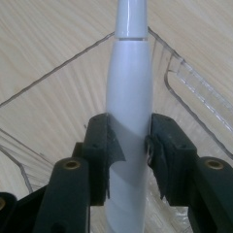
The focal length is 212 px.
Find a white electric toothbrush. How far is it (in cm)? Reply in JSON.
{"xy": [128, 106], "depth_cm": 8.4}
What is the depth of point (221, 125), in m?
0.202
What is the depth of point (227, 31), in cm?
25.5
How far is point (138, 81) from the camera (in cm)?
8.1
